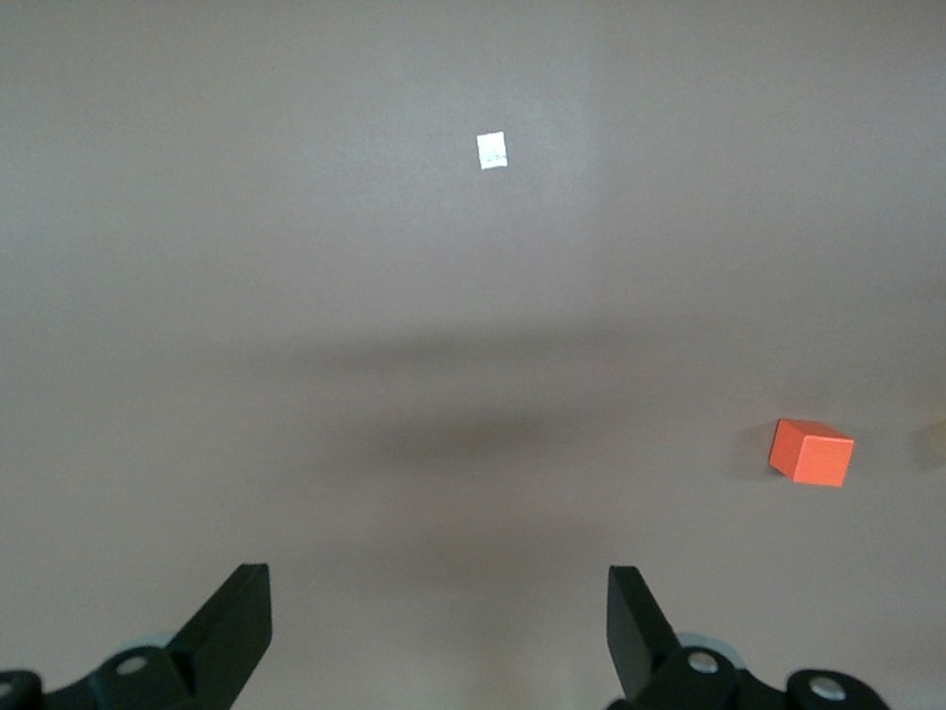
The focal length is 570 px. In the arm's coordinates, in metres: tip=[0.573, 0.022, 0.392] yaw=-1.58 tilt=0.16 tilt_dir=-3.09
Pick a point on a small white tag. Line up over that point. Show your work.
Small white tag: pixel (491, 144)
Spot straight below the gripper: (462, 323)
Gap right in the image ≈ 0.030 m
Gap up in the image ≈ 0.163 m
Image right, in the arm's axes = (cos(yaw), sin(yaw)) = (cos(-1.58), sin(-1.58)) = (-0.009, -1.000)
Image up, in the arm's axes = (-sin(yaw), cos(yaw)) = (1.000, -0.009)
Move = gap right · image right + gap up · image up = 0.030 · (-0.009, -1.000) + 0.163 · (1.000, -0.009) = (0.163, -0.031) m
Target = tip + move = (0.573, 0.022) + (0.163, -0.031) = (0.736, -0.009) m
Length of the move = √(0.163² + (-0.031)²) = 0.166 m
Lined up before the move (within 0.02 m)? 0.166 ≥ 0.02, so no
